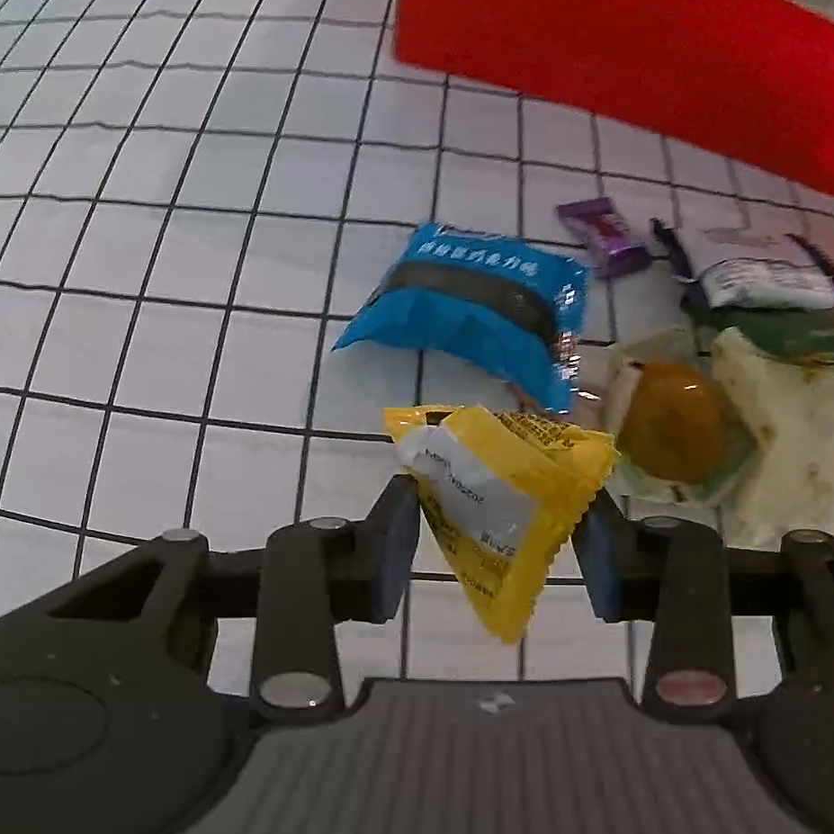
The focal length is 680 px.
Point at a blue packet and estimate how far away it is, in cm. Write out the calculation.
Pixel: (466, 308)
Opposite edges: (380, 281), (578, 337)
Size in pixels = √((578 − 380)² + (337 − 281)²) = 206 px
Actual size ≈ 7.1 cm
Depth = focal length × actual size ÷ size in pixels = 680 × 7.1 ÷ 206 = 23.4 cm
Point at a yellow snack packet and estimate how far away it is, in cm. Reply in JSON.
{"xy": [493, 506], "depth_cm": 13.1}
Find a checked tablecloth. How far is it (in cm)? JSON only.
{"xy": [52, 182], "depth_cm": 25.6}
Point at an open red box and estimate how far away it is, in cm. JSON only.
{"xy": [646, 47], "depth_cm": 28.4}
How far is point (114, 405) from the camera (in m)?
0.215
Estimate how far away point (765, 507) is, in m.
0.206
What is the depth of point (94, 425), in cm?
20.9
